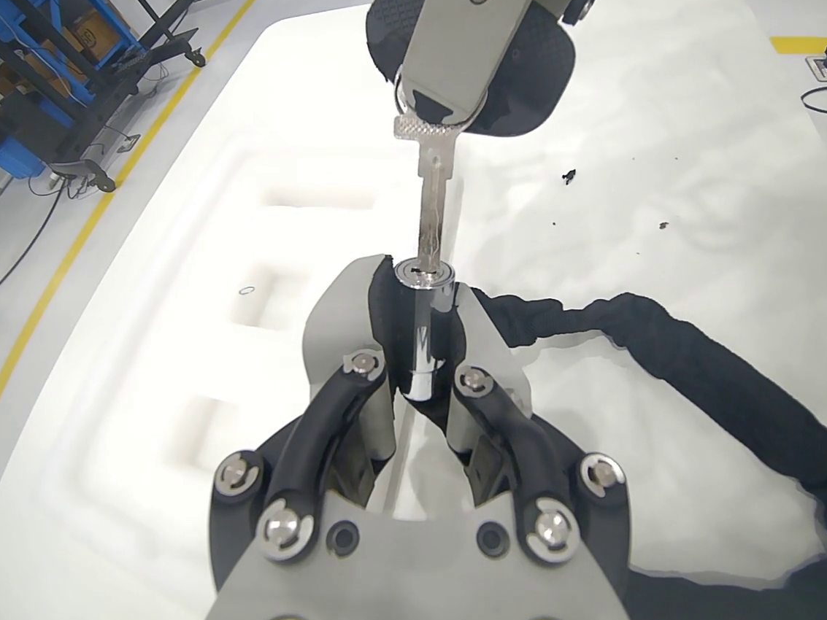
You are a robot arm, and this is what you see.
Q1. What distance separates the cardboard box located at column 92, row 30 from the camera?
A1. 77.8 inches

